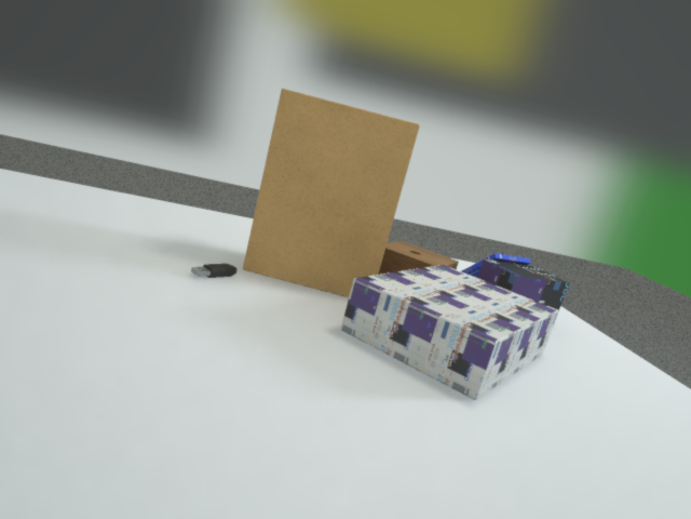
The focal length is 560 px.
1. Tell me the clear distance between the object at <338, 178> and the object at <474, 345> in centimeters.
2.8 centimeters
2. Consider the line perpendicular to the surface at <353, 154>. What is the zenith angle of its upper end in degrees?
90°
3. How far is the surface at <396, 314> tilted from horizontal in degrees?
90°
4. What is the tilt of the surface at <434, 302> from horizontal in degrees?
0°
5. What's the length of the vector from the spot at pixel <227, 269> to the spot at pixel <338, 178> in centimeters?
13.0 centimeters
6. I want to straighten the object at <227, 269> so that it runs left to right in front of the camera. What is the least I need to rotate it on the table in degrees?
49°
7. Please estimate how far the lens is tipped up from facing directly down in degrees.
76°
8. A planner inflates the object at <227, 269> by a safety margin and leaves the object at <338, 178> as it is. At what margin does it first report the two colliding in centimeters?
2.0 centimeters
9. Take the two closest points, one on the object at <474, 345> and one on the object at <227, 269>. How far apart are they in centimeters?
12.0 centimeters
